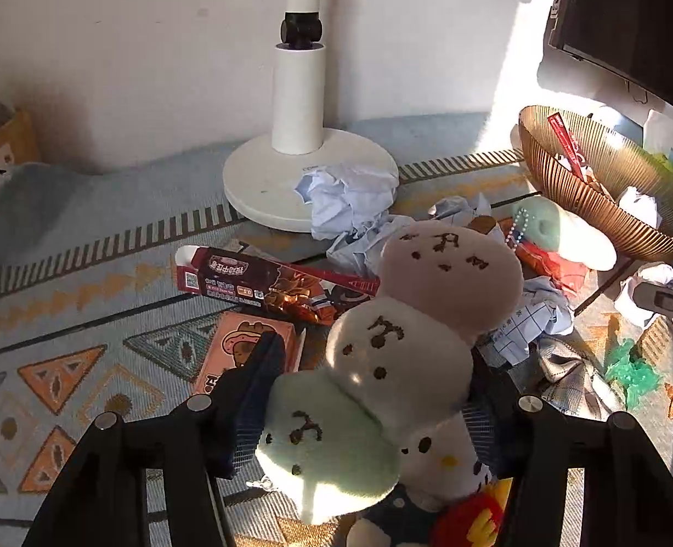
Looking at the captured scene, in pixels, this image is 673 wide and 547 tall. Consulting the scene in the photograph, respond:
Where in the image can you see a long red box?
(268,281)

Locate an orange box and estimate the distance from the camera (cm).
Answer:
(239, 339), 16.8 cm

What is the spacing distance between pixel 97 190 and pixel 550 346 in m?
0.397

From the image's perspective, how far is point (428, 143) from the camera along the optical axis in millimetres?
364

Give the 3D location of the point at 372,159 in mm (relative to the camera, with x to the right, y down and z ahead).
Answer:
(33, -106, 301)

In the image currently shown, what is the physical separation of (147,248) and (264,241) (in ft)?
0.312

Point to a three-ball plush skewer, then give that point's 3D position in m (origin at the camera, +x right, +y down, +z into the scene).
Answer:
(399, 339), at (0.017, 0.019, 0.093)

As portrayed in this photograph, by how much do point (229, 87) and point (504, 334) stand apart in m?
0.328

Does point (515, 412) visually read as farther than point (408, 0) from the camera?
No

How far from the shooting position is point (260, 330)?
0.173 meters

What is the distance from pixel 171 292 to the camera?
0.208 metres

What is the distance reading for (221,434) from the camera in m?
0.071

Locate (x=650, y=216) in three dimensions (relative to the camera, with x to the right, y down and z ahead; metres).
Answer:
(0.347, -0.056, 0.249)

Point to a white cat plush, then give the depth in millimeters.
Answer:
[437,459], 97 millimeters

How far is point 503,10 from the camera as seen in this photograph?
12.48 inches

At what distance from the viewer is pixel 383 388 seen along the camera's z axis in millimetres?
87

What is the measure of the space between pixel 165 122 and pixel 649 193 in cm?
59.9

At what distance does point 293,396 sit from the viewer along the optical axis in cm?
9.4

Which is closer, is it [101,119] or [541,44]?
[101,119]

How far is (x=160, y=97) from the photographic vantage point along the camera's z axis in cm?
26.9

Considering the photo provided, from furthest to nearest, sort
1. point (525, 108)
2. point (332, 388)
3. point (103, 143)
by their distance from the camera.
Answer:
point (525, 108) → point (103, 143) → point (332, 388)
